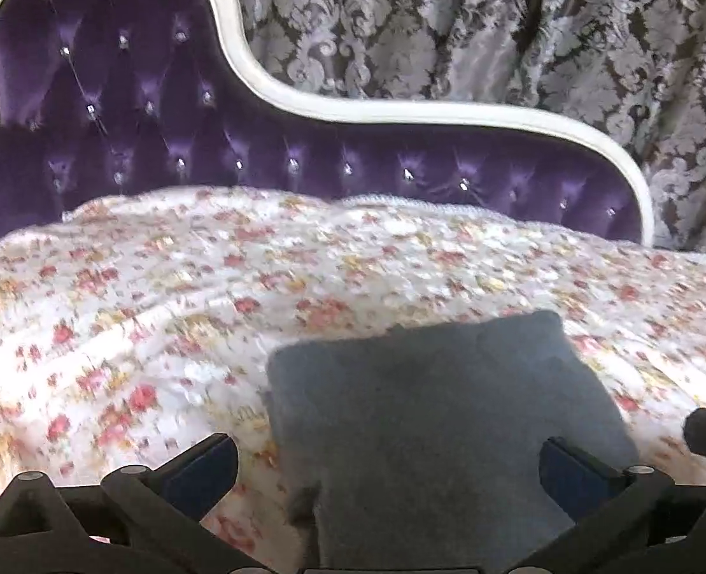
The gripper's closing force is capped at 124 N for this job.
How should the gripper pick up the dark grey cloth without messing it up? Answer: Grip it gently through all its layers and lift it slowly, keeping it level so it stays folded.
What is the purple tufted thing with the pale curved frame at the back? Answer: It looks like the padded headboard of a bed.
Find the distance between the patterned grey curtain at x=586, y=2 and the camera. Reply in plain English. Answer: The distance from the camera to the patterned grey curtain at x=586, y=2 comes out to 623 mm.
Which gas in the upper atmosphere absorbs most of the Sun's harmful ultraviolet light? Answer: Ozone
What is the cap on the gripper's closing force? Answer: The closing force is capped at 124 N.
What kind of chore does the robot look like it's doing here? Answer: Folding or handling cloth on a bed
